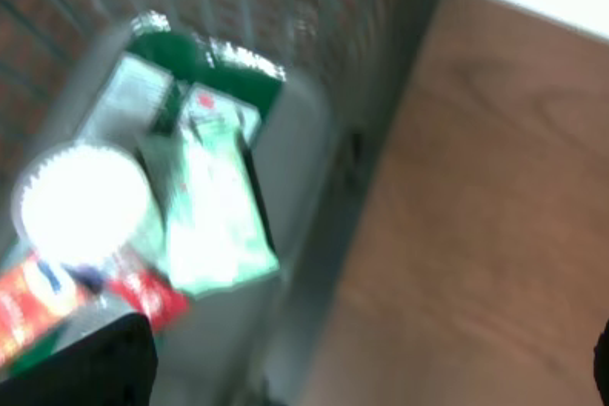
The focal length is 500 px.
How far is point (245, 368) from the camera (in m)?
0.392
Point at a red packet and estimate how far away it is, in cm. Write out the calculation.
Pixel: (20, 305)
Opposite edges: (0, 277), (41, 336)
Apparent size = sqrt((41 - 0)^2 + (336 - 277)^2) = 72 px
Real size: about 5.2 cm
Depth = focal length * real size / apparent size = 500 * 5.2 / 72 = 36.1 cm
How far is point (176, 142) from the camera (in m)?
0.406
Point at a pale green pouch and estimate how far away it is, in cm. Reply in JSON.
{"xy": [219, 251], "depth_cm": 39.6}
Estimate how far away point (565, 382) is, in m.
0.456
